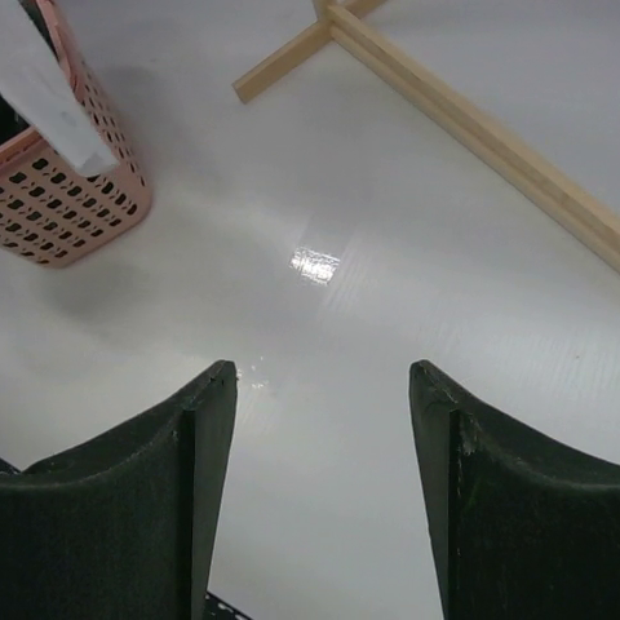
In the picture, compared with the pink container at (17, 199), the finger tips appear lower.
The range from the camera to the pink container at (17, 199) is 44 centimeters.
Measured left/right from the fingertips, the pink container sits 27 centimeters left.
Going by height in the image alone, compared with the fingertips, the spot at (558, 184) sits higher.
